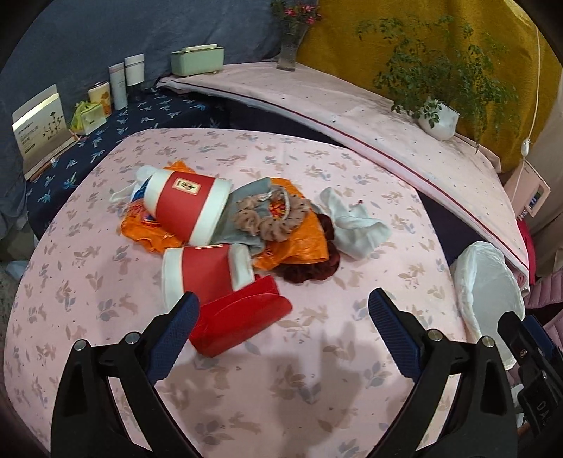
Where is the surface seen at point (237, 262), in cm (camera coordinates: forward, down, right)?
(17.6, 2.8, -3.7)

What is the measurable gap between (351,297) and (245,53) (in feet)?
3.936

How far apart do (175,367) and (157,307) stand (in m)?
0.065

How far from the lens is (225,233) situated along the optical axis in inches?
8.56

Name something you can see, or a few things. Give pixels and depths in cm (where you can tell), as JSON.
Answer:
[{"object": "white cloth", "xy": [355, 226], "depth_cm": 20.9}, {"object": "orange plastic bag", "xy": [298, 242], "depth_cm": 19.7}, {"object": "pink floral table", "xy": [281, 387], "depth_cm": 15.5}, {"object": "brown scrunchie", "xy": [271, 218], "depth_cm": 20.0}, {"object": "bin", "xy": [489, 295]}, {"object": "dark blue cloth", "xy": [138, 116], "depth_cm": 51.9}]

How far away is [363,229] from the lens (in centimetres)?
22.8

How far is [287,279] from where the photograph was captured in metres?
0.222

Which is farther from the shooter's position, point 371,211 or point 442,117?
point 442,117

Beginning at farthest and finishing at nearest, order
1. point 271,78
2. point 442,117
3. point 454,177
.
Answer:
point 271,78 > point 442,117 > point 454,177

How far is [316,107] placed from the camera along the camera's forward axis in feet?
1.502

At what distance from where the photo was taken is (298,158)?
379 millimetres

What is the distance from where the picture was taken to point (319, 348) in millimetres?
183

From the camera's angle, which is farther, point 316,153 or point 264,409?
point 316,153

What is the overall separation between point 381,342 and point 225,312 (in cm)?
16.3

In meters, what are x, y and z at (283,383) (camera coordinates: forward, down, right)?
(0.158, 0.138, 0.001)

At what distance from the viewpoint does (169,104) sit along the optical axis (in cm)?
58.9

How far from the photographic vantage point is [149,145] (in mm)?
374

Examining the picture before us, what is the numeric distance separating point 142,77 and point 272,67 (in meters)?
0.636
